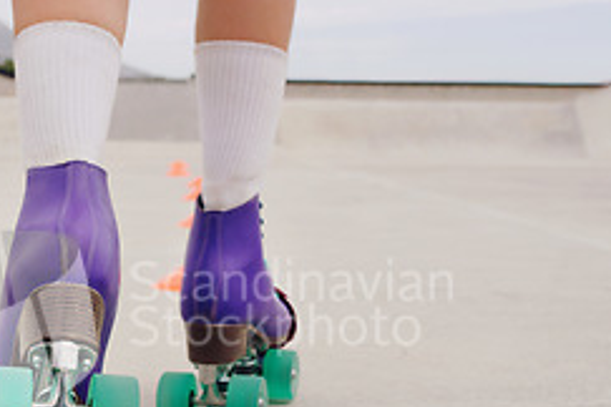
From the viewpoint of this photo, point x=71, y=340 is 1.19 metres away.
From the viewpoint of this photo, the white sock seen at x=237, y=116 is 1.57 metres away.
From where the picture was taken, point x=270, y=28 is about 1.54 metres away.
